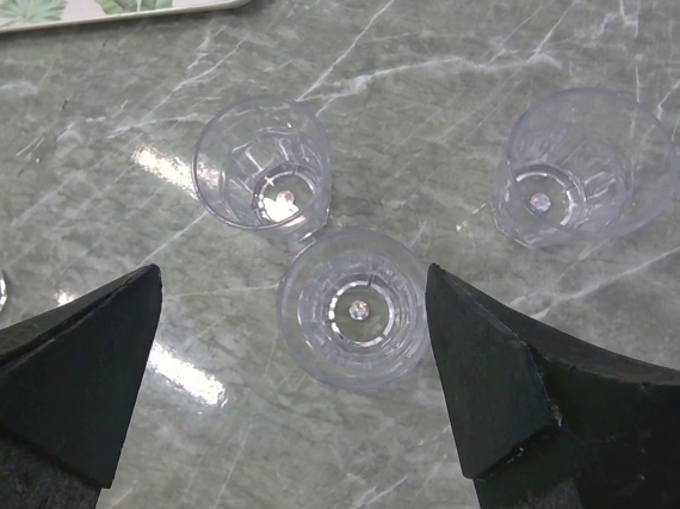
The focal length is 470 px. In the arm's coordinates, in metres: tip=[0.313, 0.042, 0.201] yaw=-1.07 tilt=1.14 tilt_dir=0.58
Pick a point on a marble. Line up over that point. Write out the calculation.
Marble: pixel (419, 43)
Spot straight below the gripper: (345, 314)
Error right in the picture ~ 0.062 m
Error up in the picture ~ 0.212 m
Picture right, in the arm's axes = (cos(yaw), sin(yaw)) = (cos(-1.07), sin(-1.07)) = (0.480, -0.877)
Picture up, in the arm's axes = (-sin(yaw), cos(yaw)) = (0.877, 0.480)
Move = error right * picture right + error up * picture up = 0.062 * (0.480, -0.877) + 0.212 * (0.877, 0.480) = (0.216, 0.047) m
Goal = tip + move = (0.313, 0.042) + (0.216, 0.047) = (0.529, 0.089) m
Distance to move = sqrt(0.216**2 + 0.047**2) = 0.221 m
Lined up to begin with (within 0.02 m)? 0.221 >= 0.02, so no
